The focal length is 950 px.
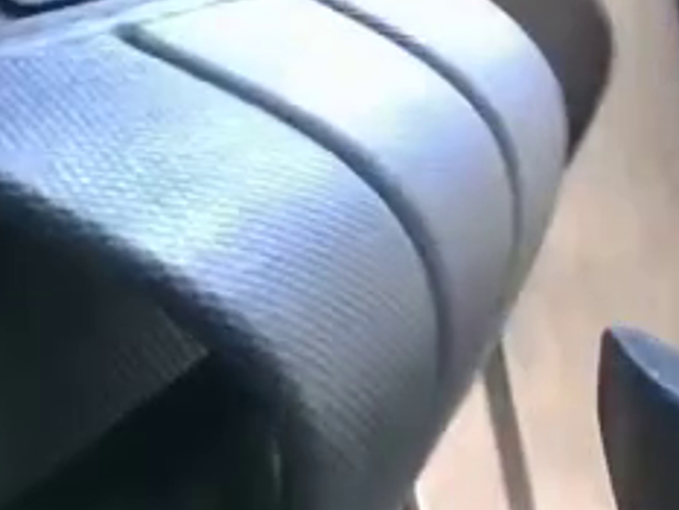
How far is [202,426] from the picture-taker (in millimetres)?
81

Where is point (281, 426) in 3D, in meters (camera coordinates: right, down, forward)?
(-0.005, 0.015, 0.085)

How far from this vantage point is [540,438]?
6.622ft

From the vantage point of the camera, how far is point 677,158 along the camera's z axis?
8.037 ft

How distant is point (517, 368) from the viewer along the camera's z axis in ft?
6.456

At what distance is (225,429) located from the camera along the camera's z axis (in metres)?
0.083

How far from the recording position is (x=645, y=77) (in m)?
2.358

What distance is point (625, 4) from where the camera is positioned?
2.305 meters

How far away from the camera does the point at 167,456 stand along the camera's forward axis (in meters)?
0.075

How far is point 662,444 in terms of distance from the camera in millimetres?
88

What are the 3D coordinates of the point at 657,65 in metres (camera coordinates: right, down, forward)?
(0.819, -0.489, 2.394)
